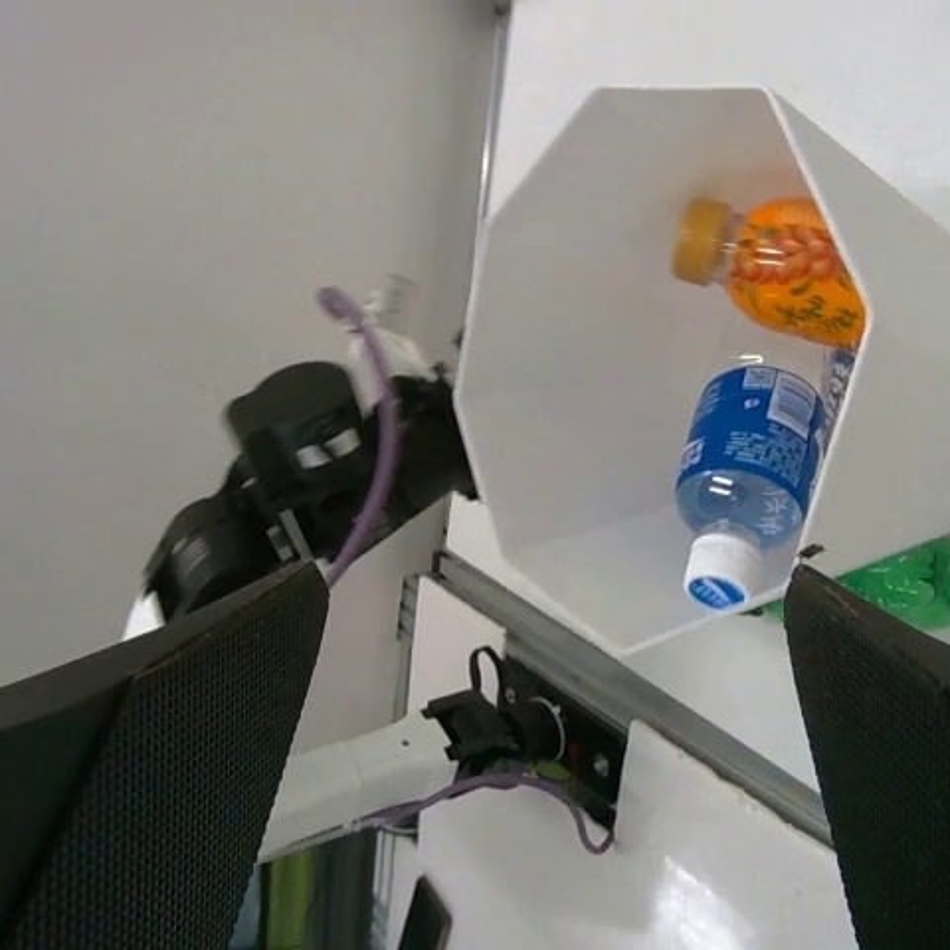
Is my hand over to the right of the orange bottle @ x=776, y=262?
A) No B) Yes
A) No
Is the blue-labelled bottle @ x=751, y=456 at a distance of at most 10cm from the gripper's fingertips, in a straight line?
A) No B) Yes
A) No
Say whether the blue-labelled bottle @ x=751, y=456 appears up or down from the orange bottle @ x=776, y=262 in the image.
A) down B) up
A) down
